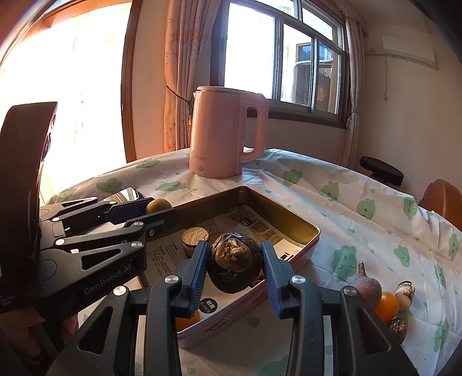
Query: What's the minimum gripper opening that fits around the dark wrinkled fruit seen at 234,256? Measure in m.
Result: That'd be about 0.034 m.
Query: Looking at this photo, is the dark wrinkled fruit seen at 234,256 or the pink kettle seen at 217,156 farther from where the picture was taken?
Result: I think the pink kettle.
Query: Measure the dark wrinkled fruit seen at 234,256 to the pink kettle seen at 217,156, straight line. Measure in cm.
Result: About 33.0 cm.
